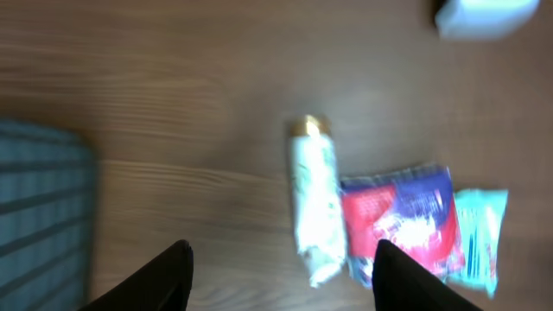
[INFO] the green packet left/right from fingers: Right 24.9cm
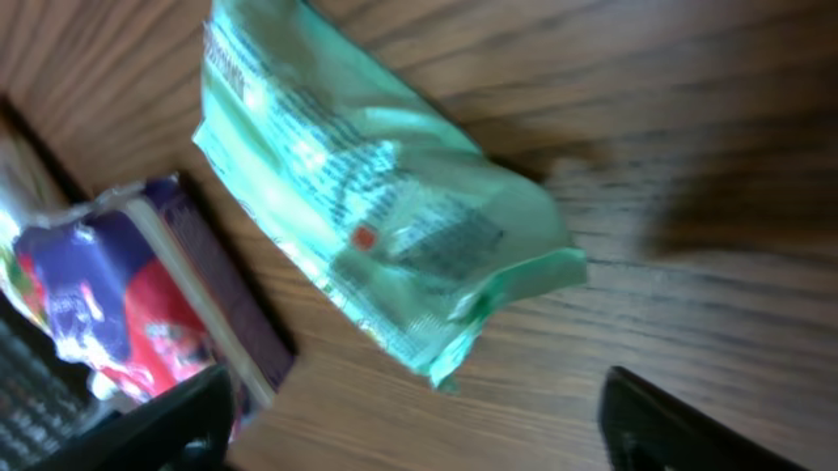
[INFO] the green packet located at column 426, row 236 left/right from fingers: Right 0.3cm
